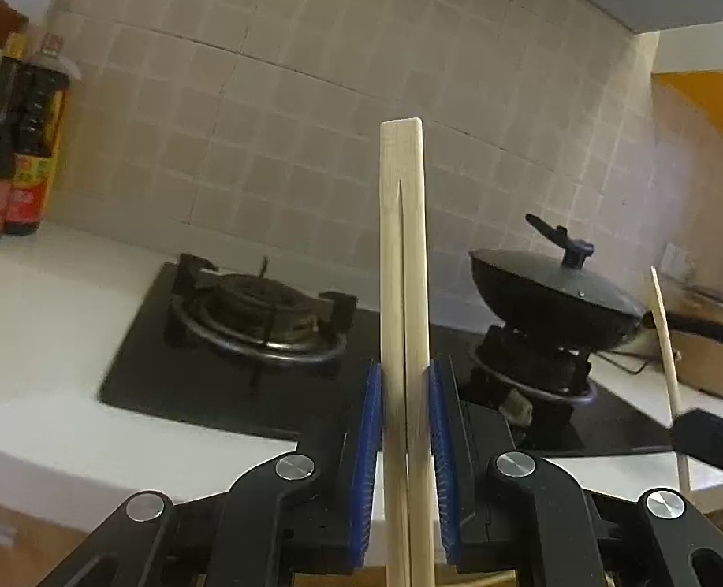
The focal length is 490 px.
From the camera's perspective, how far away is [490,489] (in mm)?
79

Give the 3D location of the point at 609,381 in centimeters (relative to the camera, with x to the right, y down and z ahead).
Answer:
(46.3, 17.5, 82.0)

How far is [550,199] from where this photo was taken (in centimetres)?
95.6

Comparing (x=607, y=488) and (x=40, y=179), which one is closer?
(x=607, y=488)

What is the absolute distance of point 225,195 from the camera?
795 millimetres

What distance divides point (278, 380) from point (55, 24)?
0.719 meters

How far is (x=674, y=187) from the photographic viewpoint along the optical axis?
1.042 meters

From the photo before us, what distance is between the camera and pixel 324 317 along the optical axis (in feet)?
2.056

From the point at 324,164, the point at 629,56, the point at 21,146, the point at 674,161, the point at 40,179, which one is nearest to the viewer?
the point at 21,146

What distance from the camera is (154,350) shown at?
43.1 centimetres

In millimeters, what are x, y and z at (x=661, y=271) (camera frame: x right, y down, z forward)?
(787, -46, 1101)

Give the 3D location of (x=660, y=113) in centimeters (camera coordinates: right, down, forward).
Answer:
(73.0, -43.6, 96.6)

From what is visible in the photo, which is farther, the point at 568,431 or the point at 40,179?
the point at 40,179

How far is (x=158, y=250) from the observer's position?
0.787m

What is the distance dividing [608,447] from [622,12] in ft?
3.005

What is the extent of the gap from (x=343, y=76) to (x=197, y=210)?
341 mm

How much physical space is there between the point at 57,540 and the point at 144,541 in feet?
1.026

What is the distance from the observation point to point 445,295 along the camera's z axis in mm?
955

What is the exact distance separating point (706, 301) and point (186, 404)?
1103 millimetres

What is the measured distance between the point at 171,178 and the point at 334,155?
0.942 feet

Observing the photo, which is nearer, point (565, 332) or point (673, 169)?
point (565, 332)

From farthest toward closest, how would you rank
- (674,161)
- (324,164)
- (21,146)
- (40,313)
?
(674,161) → (324,164) → (21,146) → (40,313)

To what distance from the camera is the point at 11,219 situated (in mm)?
560
